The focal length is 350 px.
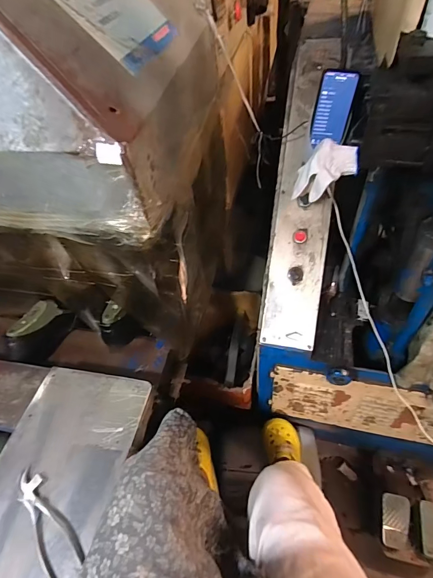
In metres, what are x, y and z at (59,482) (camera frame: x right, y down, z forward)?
(-0.260, 0.320, 0.588)

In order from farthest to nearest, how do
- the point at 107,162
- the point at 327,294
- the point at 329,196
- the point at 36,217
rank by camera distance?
the point at 327,294, the point at 329,196, the point at 36,217, the point at 107,162

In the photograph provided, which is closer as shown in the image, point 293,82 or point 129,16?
point 129,16

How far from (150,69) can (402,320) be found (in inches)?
29.75

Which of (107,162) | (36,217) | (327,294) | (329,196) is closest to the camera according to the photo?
(107,162)

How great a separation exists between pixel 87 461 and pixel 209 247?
1.839 ft

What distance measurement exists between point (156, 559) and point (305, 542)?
227mm

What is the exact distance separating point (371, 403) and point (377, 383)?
0.090 m

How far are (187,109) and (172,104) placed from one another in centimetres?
7.9

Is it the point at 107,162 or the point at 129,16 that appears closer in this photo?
the point at 107,162

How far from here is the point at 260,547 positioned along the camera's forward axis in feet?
1.848

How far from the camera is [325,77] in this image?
69.5cm

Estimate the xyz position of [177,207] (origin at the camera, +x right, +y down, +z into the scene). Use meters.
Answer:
(-0.069, -0.142, 0.621)

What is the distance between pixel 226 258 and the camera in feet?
3.543

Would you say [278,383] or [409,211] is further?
[278,383]

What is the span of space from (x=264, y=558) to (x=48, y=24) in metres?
0.800

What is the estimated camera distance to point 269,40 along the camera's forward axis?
167.2cm

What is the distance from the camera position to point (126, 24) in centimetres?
52.9

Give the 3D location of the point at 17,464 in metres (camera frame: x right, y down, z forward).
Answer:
(-0.338, 0.297, 0.600)

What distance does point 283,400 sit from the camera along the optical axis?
3.483ft

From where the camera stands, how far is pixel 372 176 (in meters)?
0.690

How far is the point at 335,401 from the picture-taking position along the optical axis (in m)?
0.983

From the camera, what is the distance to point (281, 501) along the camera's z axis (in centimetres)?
59.7
